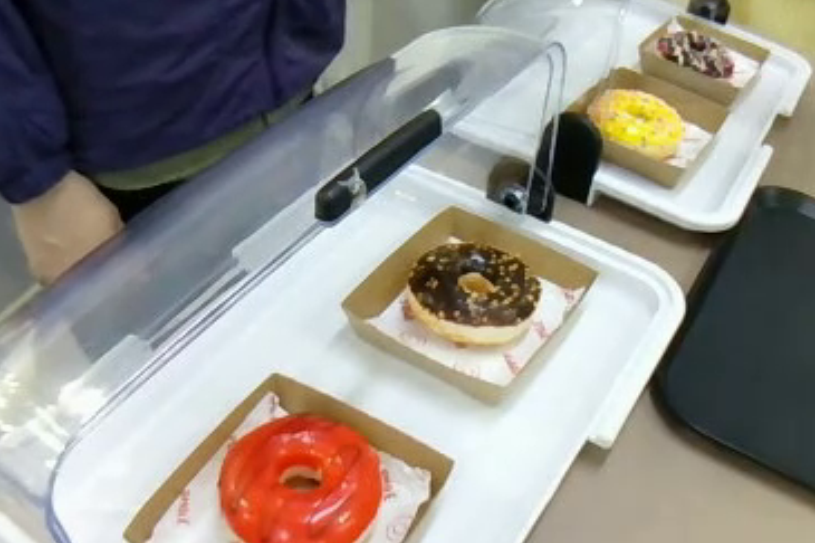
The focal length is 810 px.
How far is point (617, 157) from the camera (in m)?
0.722
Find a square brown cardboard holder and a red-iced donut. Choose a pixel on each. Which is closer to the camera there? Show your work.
Square brown cardboard holder: pixel (463, 224), depth ≈ 62.2 cm
Red-iced donut: pixel (300, 481), depth ≈ 44.5 cm
Depths: 44.5 < 62.2
Answer: red-iced donut
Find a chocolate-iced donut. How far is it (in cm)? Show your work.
Location: (472, 291)
Edge pixels: (414, 264), (528, 321)
Span in the image = sqrt((528 - 414)^2 + (321 - 264)^2) = 127 px
Actual span ≈ 9.0 cm
Depth = focal length * actual span / span in the image = 810 * 9.0 / 127 = 57.4 cm
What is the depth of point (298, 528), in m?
0.416
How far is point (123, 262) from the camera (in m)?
0.355
